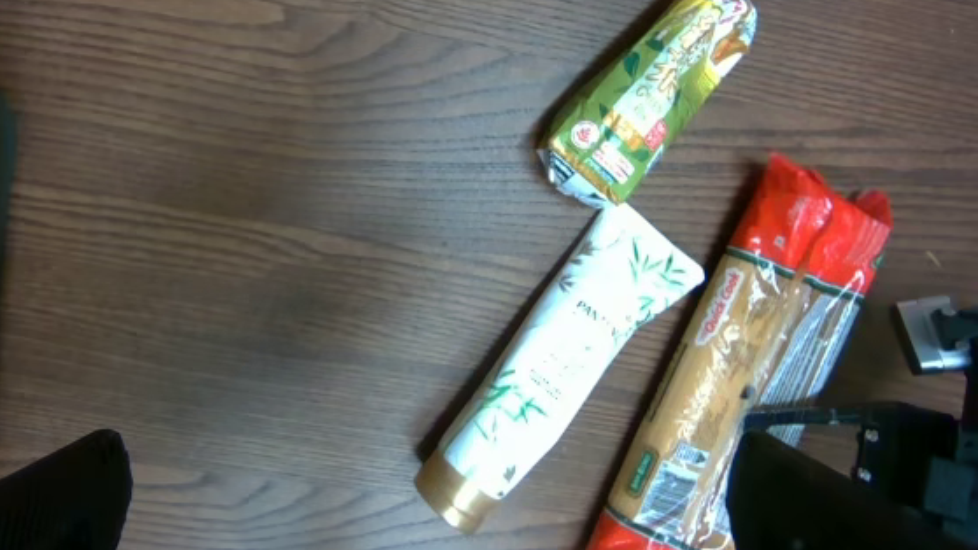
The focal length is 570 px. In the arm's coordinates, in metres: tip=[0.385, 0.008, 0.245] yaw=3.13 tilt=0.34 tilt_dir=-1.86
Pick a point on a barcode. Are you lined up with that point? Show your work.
Barcode: at (672, 486)
Going straight down, the gripper lands at: (377, 265)
Gap right in the picture: about 0.178 m
Gap up in the picture: about -0.131 m
Picture right, in the arm's axes = (cos(yaw), sin(yaw)) = (cos(3.13), sin(3.13)) = (-1.000, 0.012)
Picture up, in the arm's axes = (-sin(yaw), cos(yaw)) = (-0.012, -1.000)
Move = gap right * picture right + gap up * picture up = 0.178 * (-1.000, 0.012) + (-0.131) * (-0.012, -1.000) = (-0.176, 0.133) m
New position = tip + move = (0.385, 0.008) + (-0.176, 0.133) = (0.209, 0.141) m
Length of the move = sqrt((-0.176)^2 + 0.133^2) = 0.221 m
Lined up (within 0.02 m)? 0.221 >= 0.02, so no
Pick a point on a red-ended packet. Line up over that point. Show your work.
Red-ended packet: at (770, 328)
Going straight down, the gripper lands at: (377, 265)
Gap right in the picture: about 0.233 m
Gap up in the picture: about -0.034 m
Picture right, in the arm's axes = (cos(yaw), sin(yaw)) = (cos(3.13), sin(3.13)) = (-1.000, 0.012)
Picture up, in the arm's axes = (-sin(yaw), cos(yaw)) = (-0.012, -1.000)
Move = gap right * picture right + gap up * picture up = 0.233 * (-1.000, 0.012) + (-0.034) * (-0.012, -1.000) = (-0.233, 0.037) m
New position = tip + move = (0.385, 0.008) + (-0.233, 0.037) = (0.152, 0.045) m
Length of the move = sqrt((-0.233)^2 + 0.037^2) = 0.236 m
Lined up before moving (within 0.02 m)? 0.236 >= 0.02, so no
